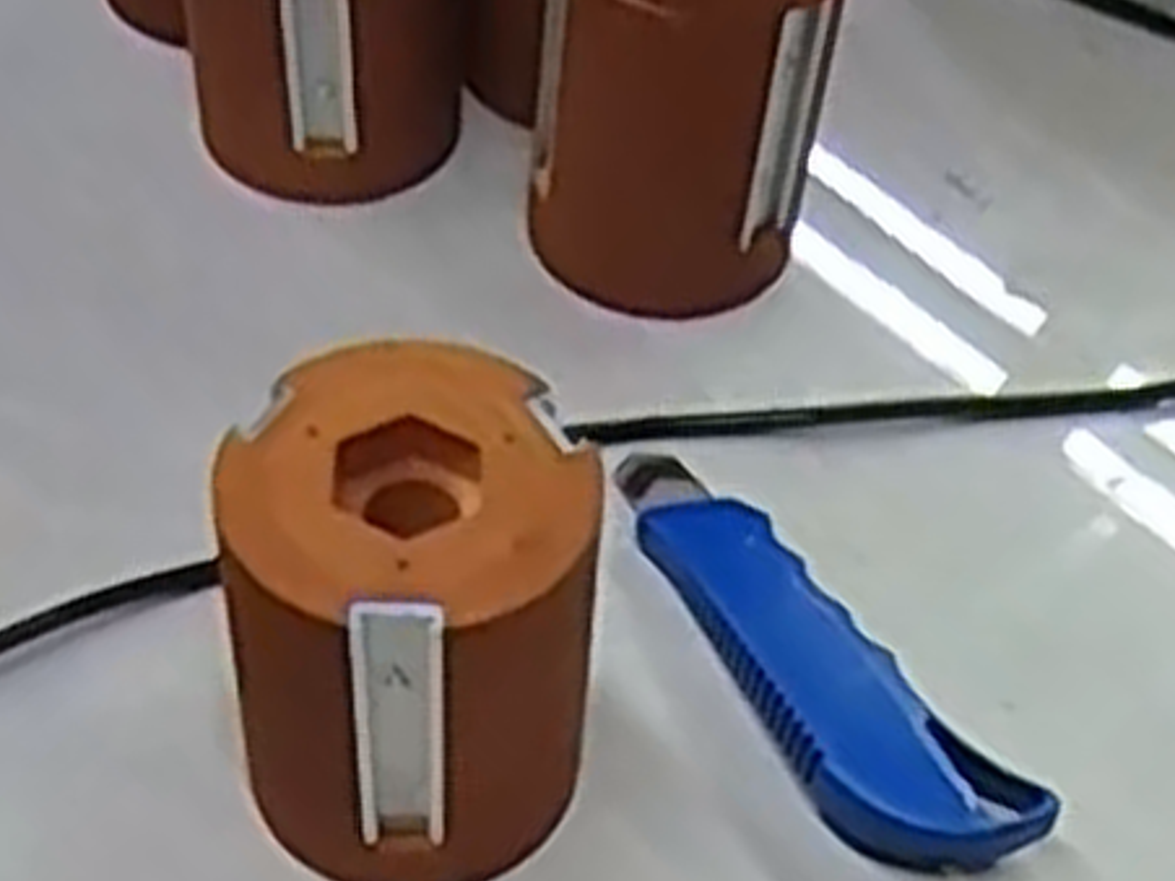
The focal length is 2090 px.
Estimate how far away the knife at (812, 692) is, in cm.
51.6
